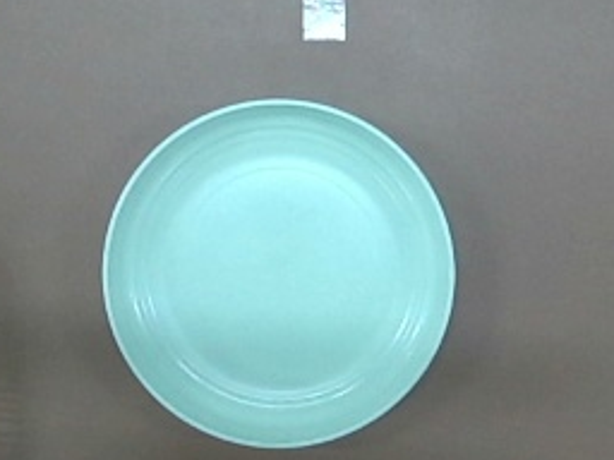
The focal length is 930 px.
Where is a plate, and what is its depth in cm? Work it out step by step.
Location: (279, 243)
Opposite edges: (104, 274), (454, 274)
Span in pixels = 454 − 104 = 350 px
Actual span ≈ 19.8 cm
Depth = focal length × actual span ÷ span in pixels = 930 × 19.8 ÷ 350 = 52.6 cm
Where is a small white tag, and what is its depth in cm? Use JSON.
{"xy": [322, 3], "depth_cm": 53.6}
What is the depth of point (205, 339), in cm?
54.5
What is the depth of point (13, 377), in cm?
55.6
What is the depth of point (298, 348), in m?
0.546
